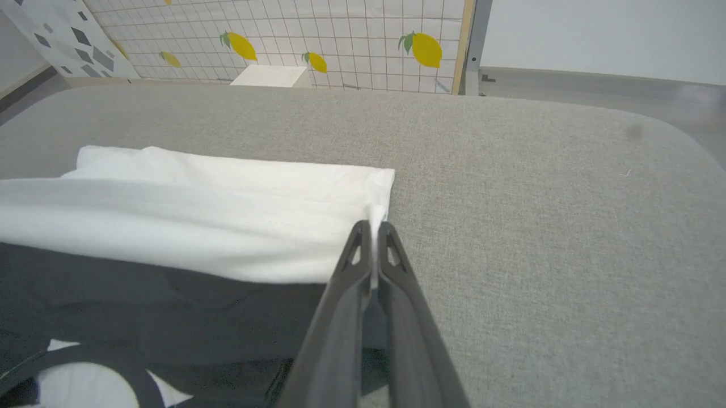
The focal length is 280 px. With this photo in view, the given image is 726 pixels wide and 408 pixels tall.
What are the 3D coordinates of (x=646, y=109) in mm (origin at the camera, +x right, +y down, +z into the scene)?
(797, -263, 751)

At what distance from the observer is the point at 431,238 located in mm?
220

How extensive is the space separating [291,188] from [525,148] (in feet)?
0.740

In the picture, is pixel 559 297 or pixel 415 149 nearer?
pixel 559 297

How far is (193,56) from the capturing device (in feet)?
3.047

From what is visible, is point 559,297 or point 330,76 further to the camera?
point 330,76

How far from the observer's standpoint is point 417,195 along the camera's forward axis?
9.63 inches

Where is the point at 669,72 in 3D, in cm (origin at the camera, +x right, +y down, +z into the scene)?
(83.9, -35.7, 71.7)

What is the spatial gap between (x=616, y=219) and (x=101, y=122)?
605 millimetres

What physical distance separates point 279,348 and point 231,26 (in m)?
0.936

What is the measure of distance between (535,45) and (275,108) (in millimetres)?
796

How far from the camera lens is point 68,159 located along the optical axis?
33.0 centimetres

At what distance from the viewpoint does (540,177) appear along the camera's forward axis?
250mm

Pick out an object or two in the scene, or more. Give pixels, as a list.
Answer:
- white fabric (226,215)

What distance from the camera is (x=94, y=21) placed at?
0.909 m

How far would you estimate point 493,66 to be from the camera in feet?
2.772

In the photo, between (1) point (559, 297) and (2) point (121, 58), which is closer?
(1) point (559, 297)

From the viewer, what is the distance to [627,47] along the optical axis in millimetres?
708
